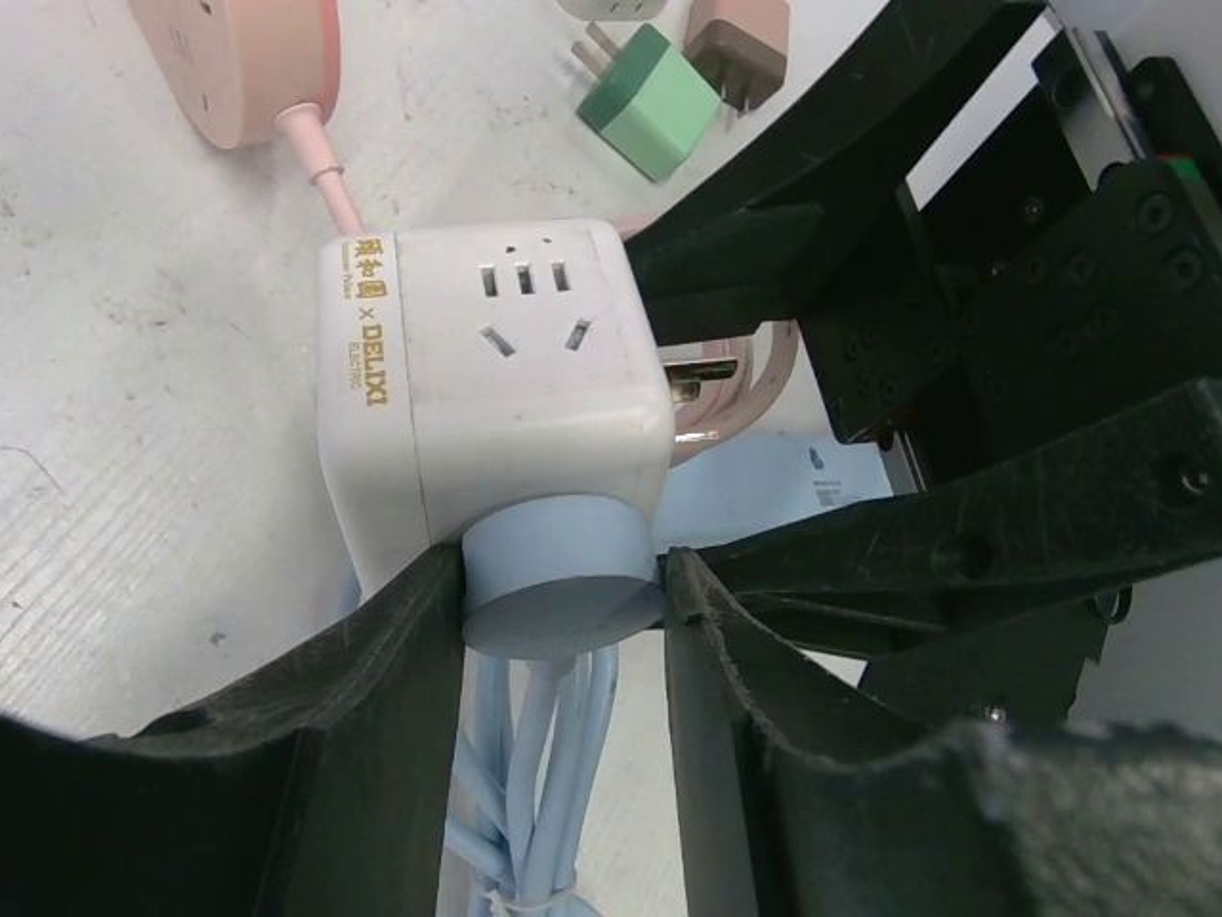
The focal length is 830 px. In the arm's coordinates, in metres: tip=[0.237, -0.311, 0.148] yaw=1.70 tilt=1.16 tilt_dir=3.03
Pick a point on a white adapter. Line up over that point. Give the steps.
White adapter: at (493, 392)
Where the gripper would land: (564, 562)
Gap right in the image ≈ -0.021 m
Gap up in the image ≈ 0.024 m
Image right, in the arm's axes = (cos(yaw), sin(yaw)) = (cos(1.70), sin(1.70)) = (-0.129, 0.992)
Image up, in the arm's axes = (-sin(yaw), cos(yaw)) = (-0.992, -0.129)
Move = gap right · image right + gap up · image up = -0.021 · (-0.129, 0.992) + 0.024 · (-0.992, -0.129) = (-0.021, -0.024) m
New position = tip + move = (0.237, -0.311) + (-0.021, -0.024) = (0.216, -0.335) m
Distance to move = √((-0.021)² + (-0.024)²) = 0.032 m
Lined up before the move (within 0.02 m)? 0.032 ≥ 0.02, so no
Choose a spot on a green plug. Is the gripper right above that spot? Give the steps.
Green plug: at (650, 104)
Where the gripper would land: (564, 562)
Gap right in the image ≈ 0.087 m
Gap up in the image ≈ 0.191 m
Image right, in the arm's axes = (cos(yaw), sin(yaw)) = (cos(1.70), sin(1.70)) = (-0.129, 0.992)
Image up, in the arm's axes = (-sin(yaw), cos(yaw)) = (-0.992, -0.129)
Move = gap right · image right + gap up · image up = 0.087 · (-0.129, 0.992) + 0.191 · (-0.992, -0.129) = (-0.201, 0.062) m
New position = tip + move = (0.237, -0.311) + (-0.201, 0.062) = (0.036, -0.249) m
Distance to move = √((-0.201)² + 0.062²) = 0.210 m
Lined up (within 0.02 m)? 0.210 ≥ 0.02, so no
